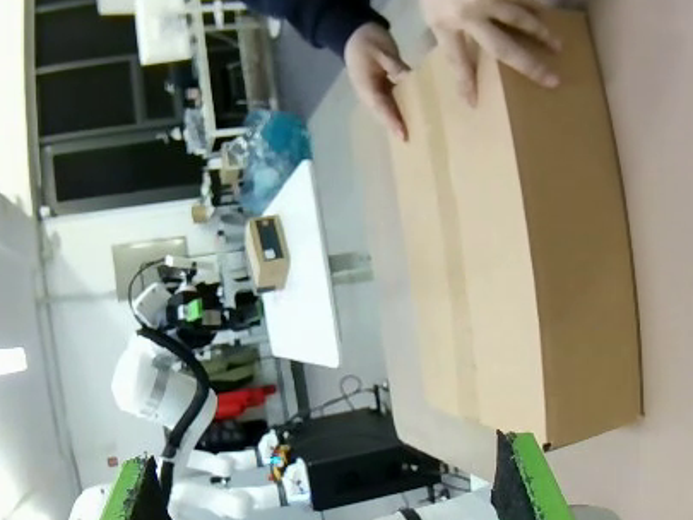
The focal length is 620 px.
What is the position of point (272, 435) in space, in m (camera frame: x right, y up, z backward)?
(-0.360, -0.864, -2.983)

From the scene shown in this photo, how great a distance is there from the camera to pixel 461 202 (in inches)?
21.52

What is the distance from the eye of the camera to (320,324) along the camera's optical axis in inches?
68.41

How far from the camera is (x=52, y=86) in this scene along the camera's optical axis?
5.041 meters

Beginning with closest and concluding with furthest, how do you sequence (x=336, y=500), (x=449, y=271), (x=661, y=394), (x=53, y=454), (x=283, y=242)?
(x=661, y=394) < (x=449, y=271) < (x=283, y=242) < (x=336, y=500) < (x=53, y=454)

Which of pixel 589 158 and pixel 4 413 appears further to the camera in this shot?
pixel 4 413

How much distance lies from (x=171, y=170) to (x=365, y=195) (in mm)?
4612

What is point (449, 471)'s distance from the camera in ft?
8.946

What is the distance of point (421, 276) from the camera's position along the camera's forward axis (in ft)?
2.146

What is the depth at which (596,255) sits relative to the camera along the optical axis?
0.471 m

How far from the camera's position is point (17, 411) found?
12.480 ft

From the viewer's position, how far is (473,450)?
0.807 metres

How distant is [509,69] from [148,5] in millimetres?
4883

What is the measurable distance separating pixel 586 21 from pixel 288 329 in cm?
176.5

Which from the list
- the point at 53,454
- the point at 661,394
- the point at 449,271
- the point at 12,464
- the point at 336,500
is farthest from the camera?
the point at 53,454

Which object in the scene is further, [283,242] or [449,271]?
[283,242]

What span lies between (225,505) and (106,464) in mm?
2805

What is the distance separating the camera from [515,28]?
0.454m

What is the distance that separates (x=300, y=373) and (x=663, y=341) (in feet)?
15.709

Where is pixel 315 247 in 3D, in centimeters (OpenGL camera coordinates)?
(-8.4, 3.6, -170.7)

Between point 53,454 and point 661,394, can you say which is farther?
point 53,454

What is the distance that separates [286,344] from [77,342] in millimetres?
3538

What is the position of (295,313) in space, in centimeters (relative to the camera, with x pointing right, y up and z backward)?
(-16.6, -17.4, -201.1)
